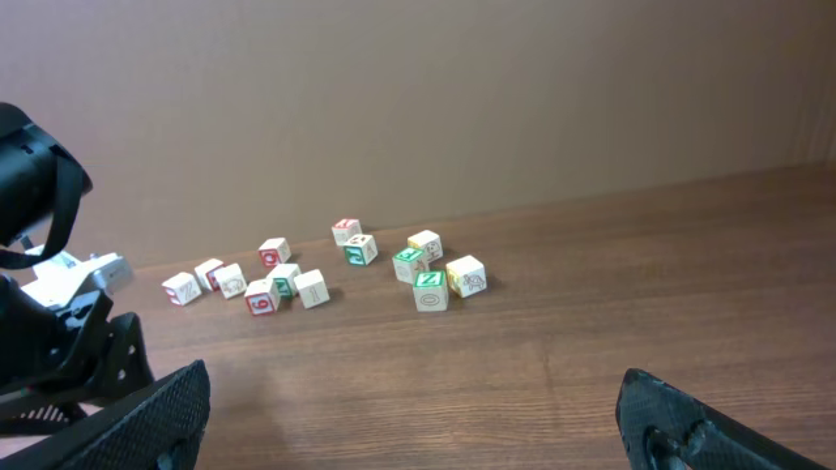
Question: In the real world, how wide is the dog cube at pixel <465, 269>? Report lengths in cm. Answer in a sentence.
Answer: The dog cube at pixel <465, 269> is approximately 3.8 cm in width.

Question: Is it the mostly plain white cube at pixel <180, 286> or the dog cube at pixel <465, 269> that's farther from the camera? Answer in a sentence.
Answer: Depth comparison of the mostly plain white cube at pixel <180, 286> and the dog cube at pixel <465, 269>: the farther is the mostly plain white cube.

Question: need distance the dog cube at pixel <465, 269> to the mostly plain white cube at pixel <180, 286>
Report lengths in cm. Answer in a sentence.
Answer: Measured point to point, the dog cube at pixel <465, 269> and the mostly plain white cube at pixel <180, 286> are 36.6 cm apart.

